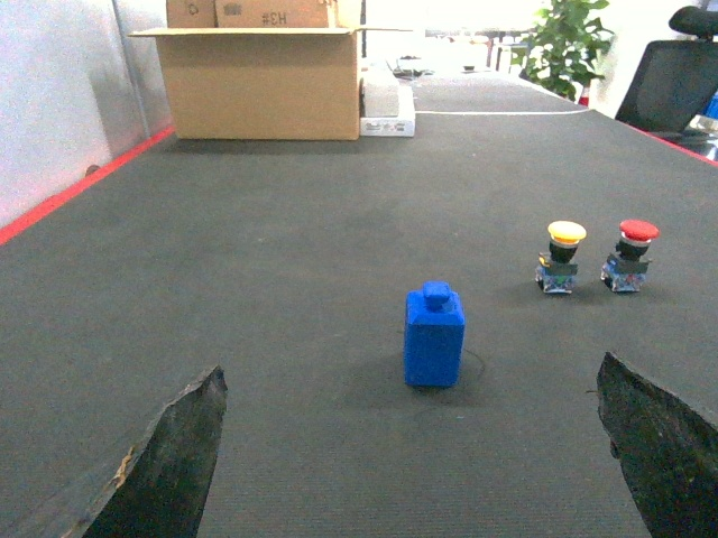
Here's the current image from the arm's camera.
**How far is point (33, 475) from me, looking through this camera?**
33 centimeters

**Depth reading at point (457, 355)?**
38 centimeters

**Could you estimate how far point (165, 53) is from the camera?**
101 centimeters

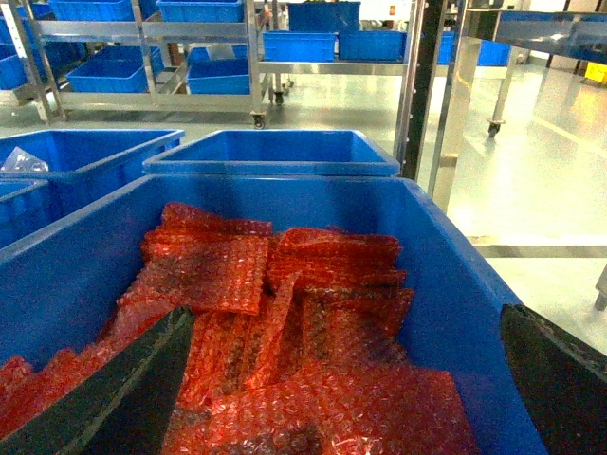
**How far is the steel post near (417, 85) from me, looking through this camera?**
70 centimeters

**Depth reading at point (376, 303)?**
40 centimeters

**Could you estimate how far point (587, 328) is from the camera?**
89 centimeters

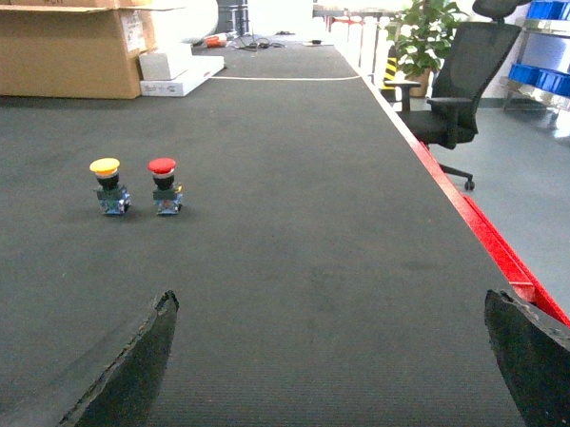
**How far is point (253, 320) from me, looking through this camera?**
39 centimeters

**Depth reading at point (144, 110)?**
107 centimeters

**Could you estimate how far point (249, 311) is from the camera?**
40 centimeters

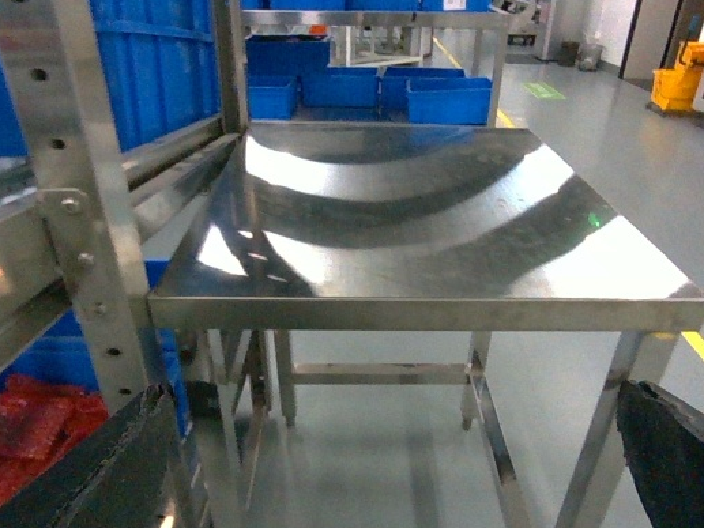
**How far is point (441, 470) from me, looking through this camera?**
132 centimeters

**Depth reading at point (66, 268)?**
45 centimeters

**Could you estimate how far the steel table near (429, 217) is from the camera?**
70 centimeters

